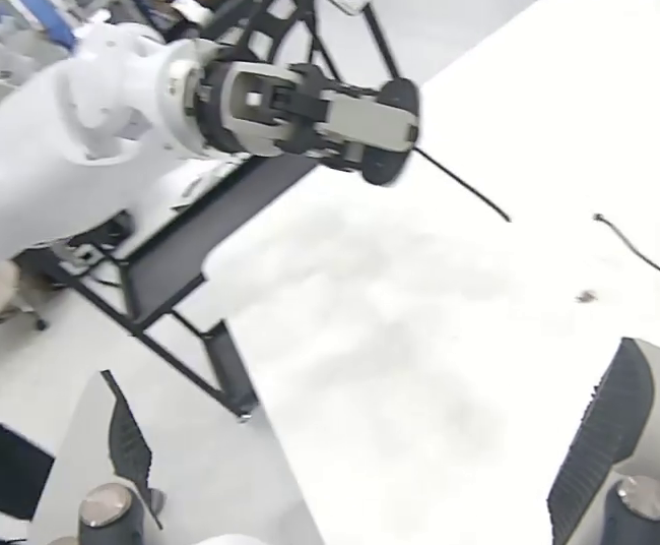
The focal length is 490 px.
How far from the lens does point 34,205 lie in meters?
0.406

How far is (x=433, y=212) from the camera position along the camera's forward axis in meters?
0.479

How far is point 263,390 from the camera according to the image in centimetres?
42.1

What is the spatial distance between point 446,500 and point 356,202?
0.350 metres

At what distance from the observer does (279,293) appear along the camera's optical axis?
0.509 metres

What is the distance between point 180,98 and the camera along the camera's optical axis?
1.140 feet

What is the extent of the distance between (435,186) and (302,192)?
0.627 ft

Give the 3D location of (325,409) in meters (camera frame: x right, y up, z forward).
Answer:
(-0.008, -0.111, 0.376)

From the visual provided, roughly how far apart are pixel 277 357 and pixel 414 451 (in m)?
0.171

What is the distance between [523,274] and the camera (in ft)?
1.213

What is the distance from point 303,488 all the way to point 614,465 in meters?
0.295

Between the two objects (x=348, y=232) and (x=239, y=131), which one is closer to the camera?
(x=239, y=131)

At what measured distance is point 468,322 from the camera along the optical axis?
0.363 meters

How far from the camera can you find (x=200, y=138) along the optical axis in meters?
0.360

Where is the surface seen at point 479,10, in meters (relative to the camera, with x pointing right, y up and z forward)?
(0.751, 1.327, 2.576)

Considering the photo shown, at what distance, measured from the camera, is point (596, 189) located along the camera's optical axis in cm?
39.1

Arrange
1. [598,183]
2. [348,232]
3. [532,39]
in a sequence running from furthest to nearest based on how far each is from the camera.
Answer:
[532,39], [348,232], [598,183]

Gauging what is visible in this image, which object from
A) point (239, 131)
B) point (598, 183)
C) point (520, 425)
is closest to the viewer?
point (520, 425)

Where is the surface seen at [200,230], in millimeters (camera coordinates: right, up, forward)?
(-288, 75, 1101)

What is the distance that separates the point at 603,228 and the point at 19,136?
0.446 m

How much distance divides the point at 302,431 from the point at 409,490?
105mm

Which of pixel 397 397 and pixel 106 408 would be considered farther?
pixel 397 397

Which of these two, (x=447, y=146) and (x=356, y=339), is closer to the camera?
(x=356, y=339)
